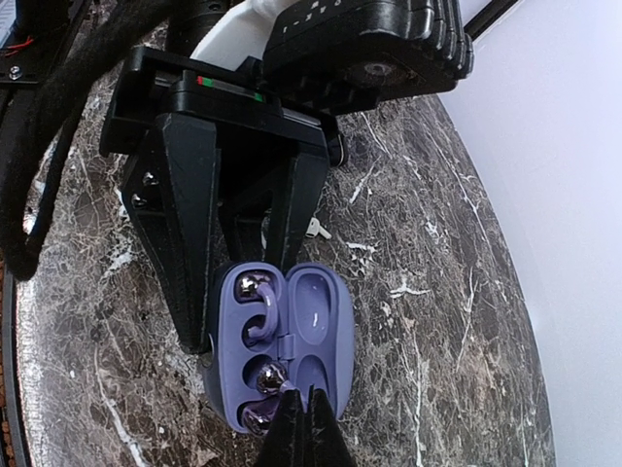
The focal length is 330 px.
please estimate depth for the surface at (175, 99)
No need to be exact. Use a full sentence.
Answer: The estimated depth of the surface at (175, 99) from the camera is 4 in.
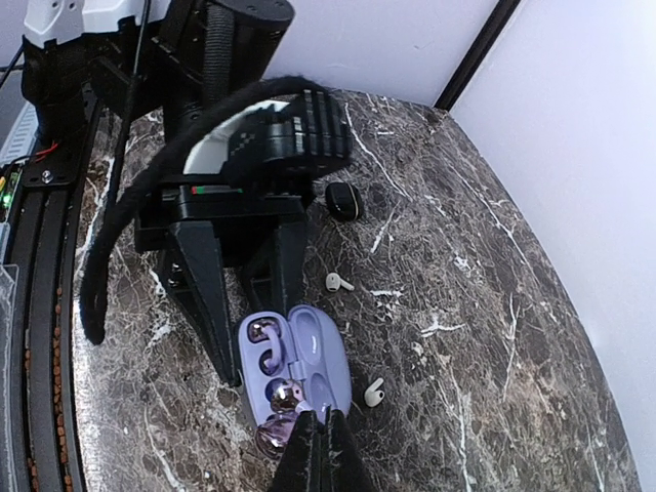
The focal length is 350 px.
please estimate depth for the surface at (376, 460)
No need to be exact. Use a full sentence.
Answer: The estimated depth of the surface at (376, 460) from the camera is 11 in.
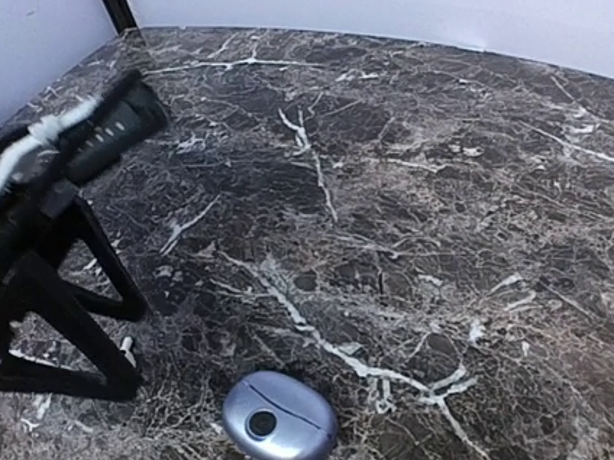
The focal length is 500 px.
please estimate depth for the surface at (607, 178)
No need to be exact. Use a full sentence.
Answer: The estimated depth of the surface at (607, 178) from the camera is 13 in.
